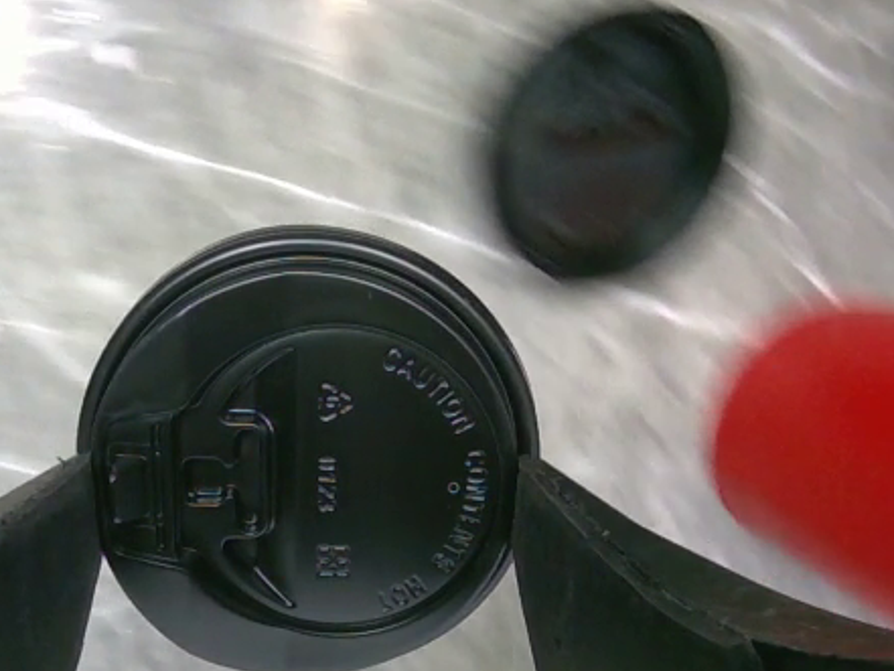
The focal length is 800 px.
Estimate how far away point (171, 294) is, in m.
0.143
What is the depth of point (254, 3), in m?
0.267
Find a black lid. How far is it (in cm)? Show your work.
Location: (307, 426)
Endpoints: (259, 234), (364, 665)
Span in the image = sqrt((364 - 259)^2 + (665 - 234)^2) = 444 px
Real span ≈ 8.4 cm
Depth = focal length * real span / span in the image = 800 * 8.4 / 444 = 15.1 cm
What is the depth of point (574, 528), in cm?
10.7
